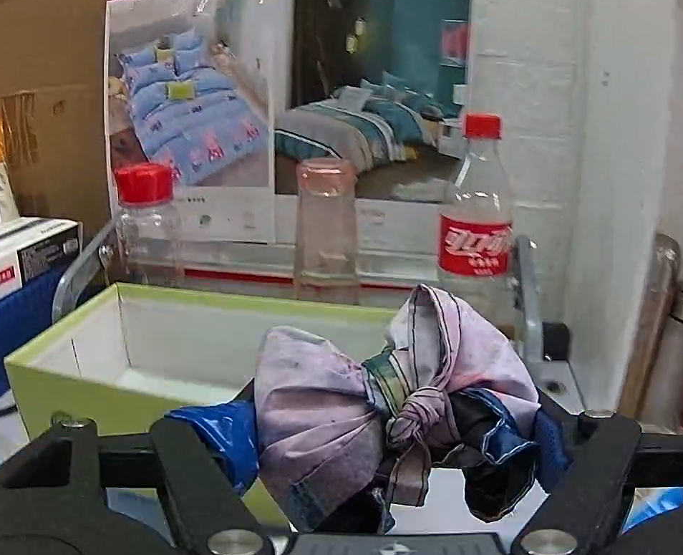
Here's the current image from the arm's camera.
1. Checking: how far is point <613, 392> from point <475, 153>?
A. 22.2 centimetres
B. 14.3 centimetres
A.
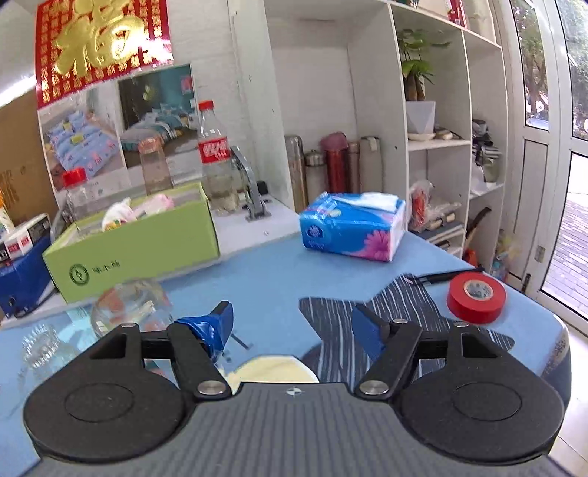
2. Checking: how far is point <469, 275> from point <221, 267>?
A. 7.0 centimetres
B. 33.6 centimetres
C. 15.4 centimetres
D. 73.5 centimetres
B.
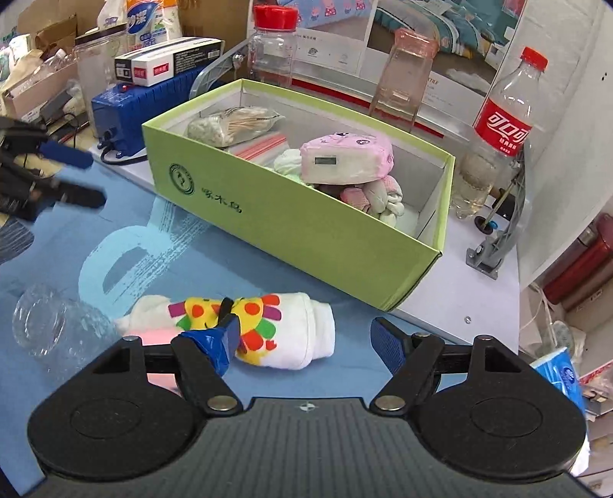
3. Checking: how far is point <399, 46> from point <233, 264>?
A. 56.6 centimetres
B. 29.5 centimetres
B.
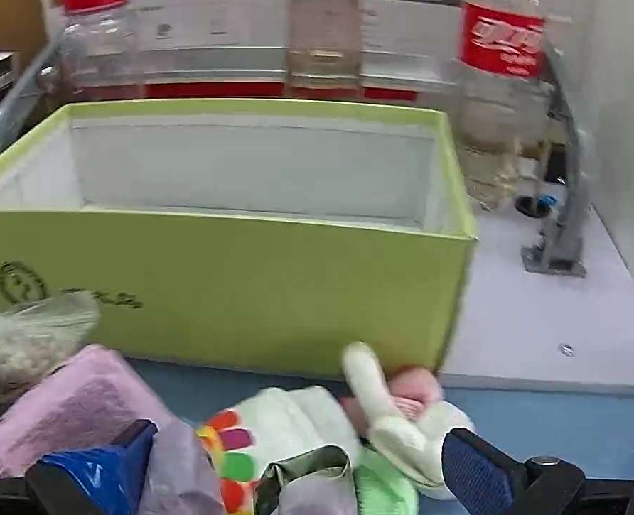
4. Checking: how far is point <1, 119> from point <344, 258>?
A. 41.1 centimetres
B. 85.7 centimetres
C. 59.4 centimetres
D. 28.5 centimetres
D.
